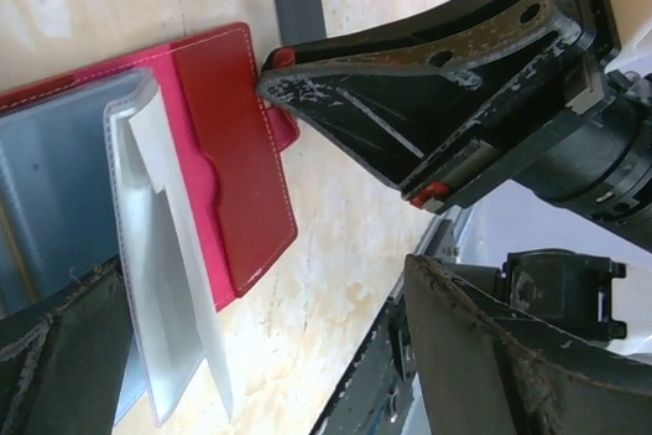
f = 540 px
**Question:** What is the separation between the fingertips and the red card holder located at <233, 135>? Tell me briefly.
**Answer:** Estimated at 81 millimeters.

